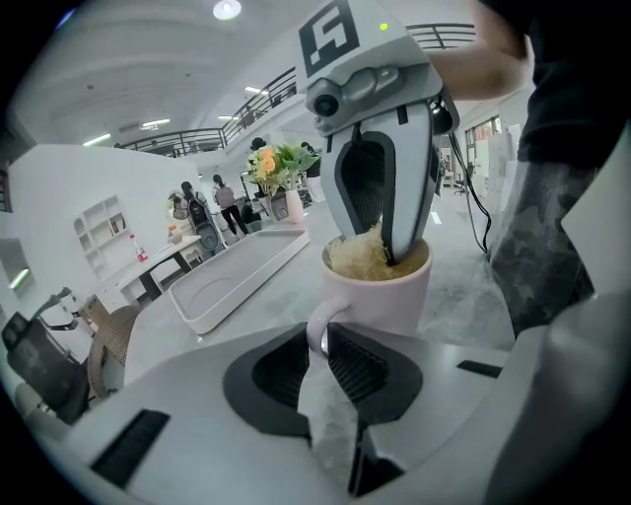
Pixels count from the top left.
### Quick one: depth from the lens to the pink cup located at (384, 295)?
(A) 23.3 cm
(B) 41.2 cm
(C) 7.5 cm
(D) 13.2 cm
C

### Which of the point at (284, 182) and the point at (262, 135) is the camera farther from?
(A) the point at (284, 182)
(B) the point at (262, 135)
B

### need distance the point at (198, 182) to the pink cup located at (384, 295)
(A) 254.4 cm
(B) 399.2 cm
B

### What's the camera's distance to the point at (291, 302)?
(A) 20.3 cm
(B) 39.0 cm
A

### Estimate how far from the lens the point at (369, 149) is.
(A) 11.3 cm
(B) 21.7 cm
A

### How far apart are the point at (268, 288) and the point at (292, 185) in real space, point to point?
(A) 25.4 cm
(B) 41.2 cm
B

